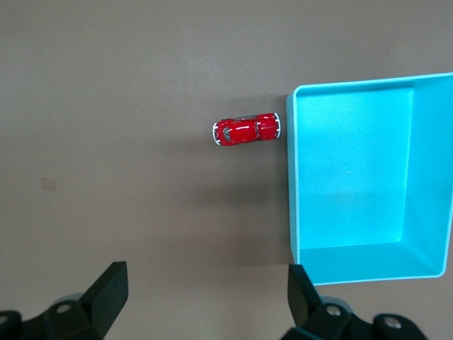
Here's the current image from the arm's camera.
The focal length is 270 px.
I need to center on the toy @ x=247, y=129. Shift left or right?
Right.
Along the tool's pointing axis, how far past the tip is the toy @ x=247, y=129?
~30 cm.
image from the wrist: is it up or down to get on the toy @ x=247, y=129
Up.
